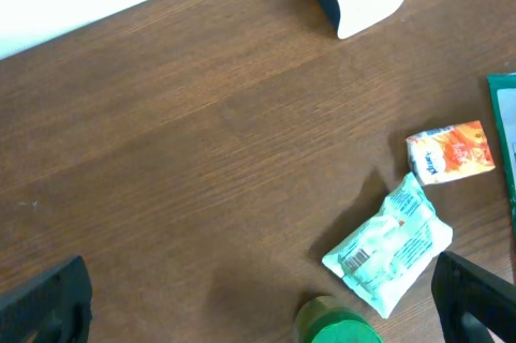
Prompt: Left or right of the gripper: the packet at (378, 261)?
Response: Easy: right.

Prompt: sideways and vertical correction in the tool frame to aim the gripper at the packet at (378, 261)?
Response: Move the gripper 112mm to the right and 174mm down.

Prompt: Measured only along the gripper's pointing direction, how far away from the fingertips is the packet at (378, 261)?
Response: Still 188mm.

